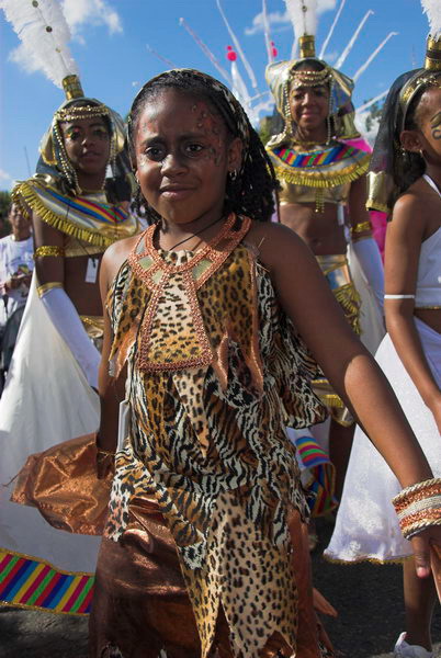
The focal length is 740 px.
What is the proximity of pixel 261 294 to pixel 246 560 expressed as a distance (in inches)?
22.9

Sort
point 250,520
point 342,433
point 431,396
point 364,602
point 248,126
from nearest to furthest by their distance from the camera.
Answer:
point 250,520
point 248,126
point 431,396
point 364,602
point 342,433

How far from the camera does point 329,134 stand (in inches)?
204

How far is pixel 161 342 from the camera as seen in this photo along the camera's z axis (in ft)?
5.55

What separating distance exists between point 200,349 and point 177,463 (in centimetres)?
27

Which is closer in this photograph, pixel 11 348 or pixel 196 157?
pixel 196 157

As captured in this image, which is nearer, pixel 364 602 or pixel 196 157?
pixel 196 157

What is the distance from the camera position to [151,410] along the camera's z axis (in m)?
1.70

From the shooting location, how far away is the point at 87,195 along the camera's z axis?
4.08 meters

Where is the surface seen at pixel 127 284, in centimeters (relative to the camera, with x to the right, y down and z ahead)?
(-23, -11, 182)

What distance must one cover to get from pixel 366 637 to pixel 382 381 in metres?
1.83

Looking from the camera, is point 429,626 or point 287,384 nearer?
point 287,384

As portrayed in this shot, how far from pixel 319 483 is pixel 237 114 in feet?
9.08

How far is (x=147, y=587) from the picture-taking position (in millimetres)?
1703

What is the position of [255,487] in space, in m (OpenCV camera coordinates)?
(0.08, 0.35, 1.63)

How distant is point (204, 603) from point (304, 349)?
62cm

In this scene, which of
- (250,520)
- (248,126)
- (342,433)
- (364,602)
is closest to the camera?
(250,520)

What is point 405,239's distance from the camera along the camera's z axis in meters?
2.51

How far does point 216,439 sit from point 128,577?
0.41m

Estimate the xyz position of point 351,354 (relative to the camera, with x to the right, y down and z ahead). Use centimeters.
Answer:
(28, 6, 161)

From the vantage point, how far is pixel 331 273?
491 cm

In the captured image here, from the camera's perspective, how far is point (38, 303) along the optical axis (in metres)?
3.80

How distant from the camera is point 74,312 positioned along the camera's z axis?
3.67m
